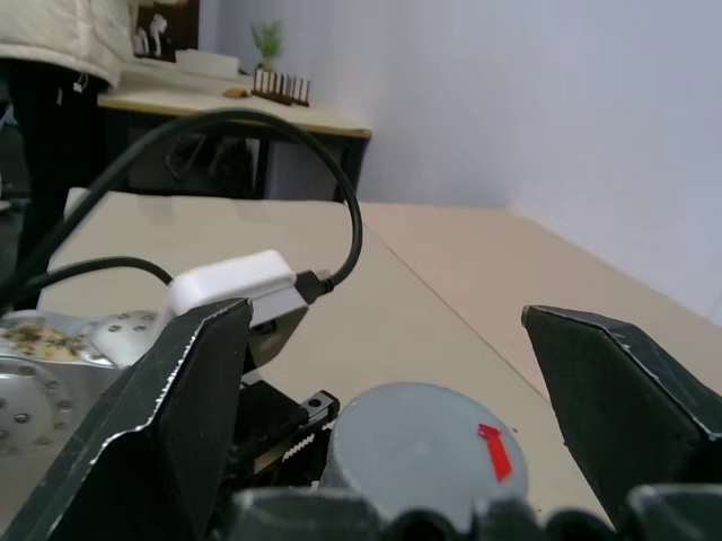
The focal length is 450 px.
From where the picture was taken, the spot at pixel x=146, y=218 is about 56.7cm away.
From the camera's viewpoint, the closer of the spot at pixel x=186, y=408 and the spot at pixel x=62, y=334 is the spot at pixel x=186, y=408.
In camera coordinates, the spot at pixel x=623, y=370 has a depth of 7.0cm.
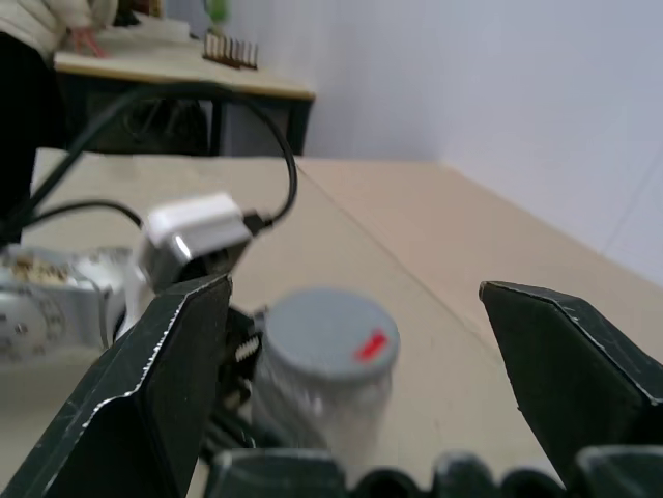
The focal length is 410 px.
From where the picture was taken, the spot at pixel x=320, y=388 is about 14.1cm away.
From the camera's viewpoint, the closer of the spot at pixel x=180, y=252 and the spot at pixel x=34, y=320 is the spot at pixel x=180, y=252.
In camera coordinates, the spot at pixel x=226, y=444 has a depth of 17.5cm.
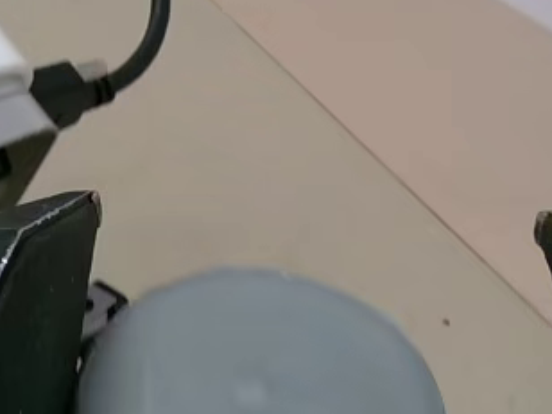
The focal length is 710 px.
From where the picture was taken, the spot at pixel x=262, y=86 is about 50.2cm away.
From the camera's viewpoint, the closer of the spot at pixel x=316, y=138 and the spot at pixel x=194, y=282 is the spot at pixel x=194, y=282.
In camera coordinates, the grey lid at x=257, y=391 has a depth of 8.6cm.
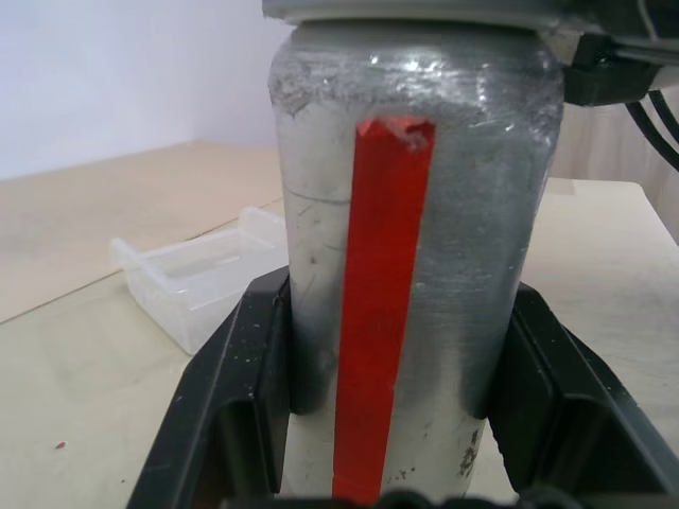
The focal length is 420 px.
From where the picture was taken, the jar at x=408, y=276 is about 6.0cm away.
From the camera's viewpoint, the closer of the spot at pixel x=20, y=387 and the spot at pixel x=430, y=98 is the spot at pixel x=430, y=98.
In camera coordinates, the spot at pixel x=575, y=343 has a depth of 6.8cm.
